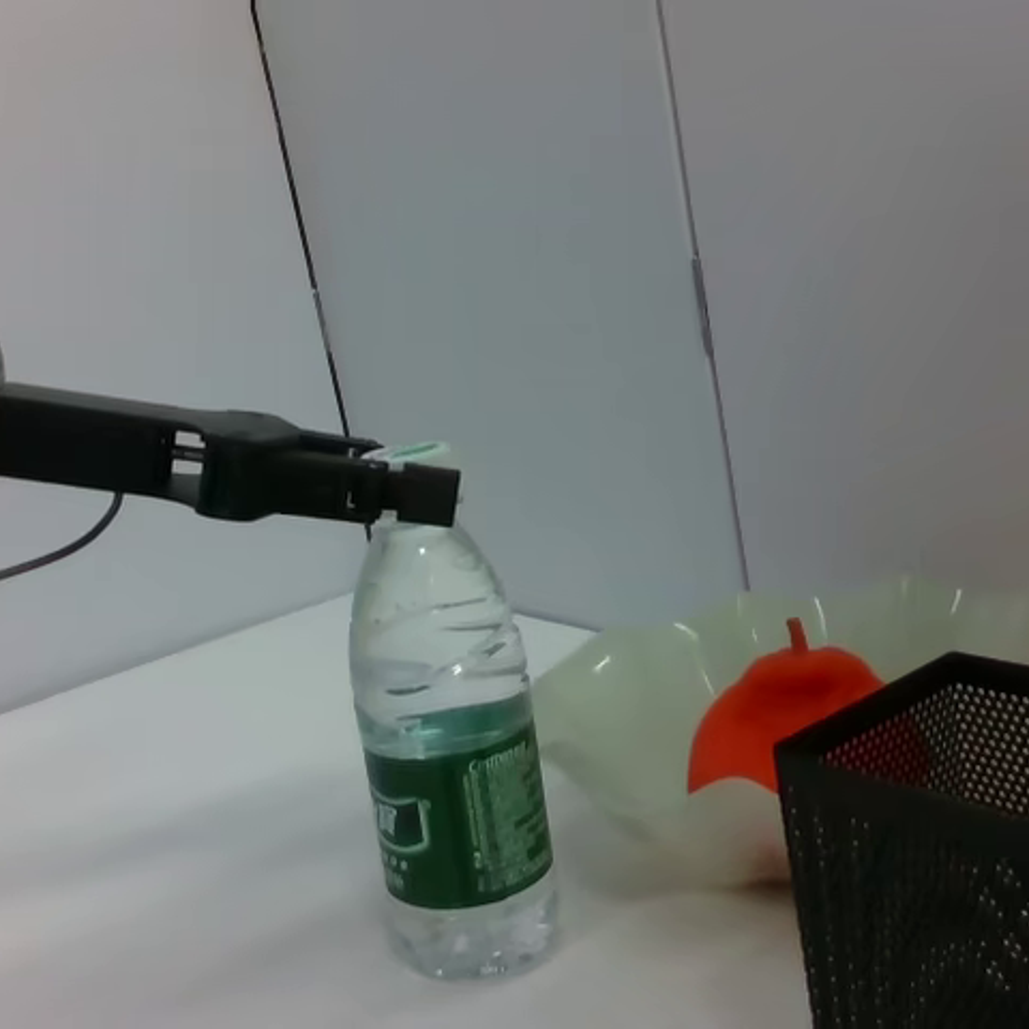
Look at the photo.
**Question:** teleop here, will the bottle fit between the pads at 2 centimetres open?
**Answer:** no

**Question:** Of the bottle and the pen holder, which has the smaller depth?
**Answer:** the pen holder

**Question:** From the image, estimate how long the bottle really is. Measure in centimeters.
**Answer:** 15.3 centimetres

